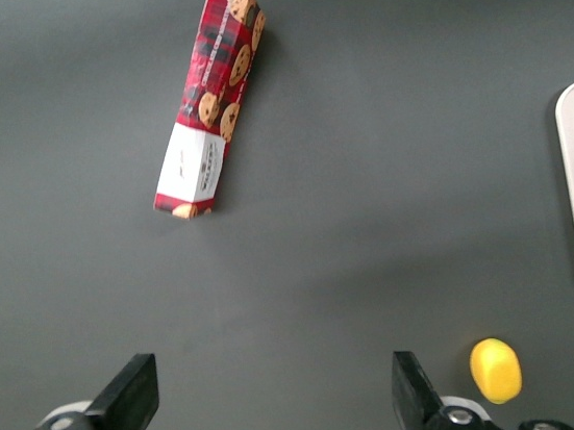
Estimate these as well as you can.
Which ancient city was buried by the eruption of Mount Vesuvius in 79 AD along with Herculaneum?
Pompeii was buried by that eruption.

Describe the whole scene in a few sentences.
A long red plaid package with cookie pictures and a white panel lies on a plain dark grey surface. A smooth yellow object sits near the lower right, and part of a white object shows at the right edge. Black gripper fingers reach in from the bottom of the view.

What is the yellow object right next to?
The right gripper finger

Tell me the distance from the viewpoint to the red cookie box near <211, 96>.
408 mm

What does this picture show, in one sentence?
It shows a grey surface with a red cookie package, a small yellow object and the edge of something white, seen from above a black gripper.

